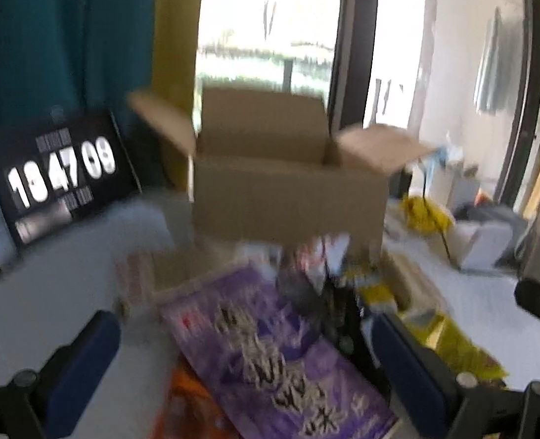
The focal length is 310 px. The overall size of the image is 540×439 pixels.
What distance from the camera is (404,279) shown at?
32.0cm

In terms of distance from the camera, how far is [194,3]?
15.92 inches

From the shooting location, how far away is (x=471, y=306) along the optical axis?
34.4 cm

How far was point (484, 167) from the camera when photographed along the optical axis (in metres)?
1.71

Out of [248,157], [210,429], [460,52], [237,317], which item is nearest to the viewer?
[210,429]

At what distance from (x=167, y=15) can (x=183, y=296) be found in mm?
449

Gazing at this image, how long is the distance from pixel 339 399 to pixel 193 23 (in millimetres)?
550

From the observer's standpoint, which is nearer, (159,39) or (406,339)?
(406,339)

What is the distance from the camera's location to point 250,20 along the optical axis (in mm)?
625

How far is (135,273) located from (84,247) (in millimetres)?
128

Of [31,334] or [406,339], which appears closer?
[406,339]

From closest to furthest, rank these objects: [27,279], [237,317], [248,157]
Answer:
[237,317] → [27,279] → [248,157]

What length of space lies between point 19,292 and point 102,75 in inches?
14.46

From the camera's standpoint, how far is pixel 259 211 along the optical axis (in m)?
0.35

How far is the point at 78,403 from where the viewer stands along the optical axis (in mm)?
61

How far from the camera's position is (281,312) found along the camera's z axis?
0.23 m

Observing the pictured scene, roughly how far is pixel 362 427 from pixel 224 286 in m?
0.16

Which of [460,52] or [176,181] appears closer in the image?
[176,181]

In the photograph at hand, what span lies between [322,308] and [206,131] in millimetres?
428

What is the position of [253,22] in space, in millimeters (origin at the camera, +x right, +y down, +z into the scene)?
(-28, -482, 628)

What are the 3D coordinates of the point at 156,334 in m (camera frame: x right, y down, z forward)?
(-0.105, 0.107, 0.253)

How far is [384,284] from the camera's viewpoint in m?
0.34

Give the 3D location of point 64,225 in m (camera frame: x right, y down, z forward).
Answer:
(-0.303, 0.006, 0.375)
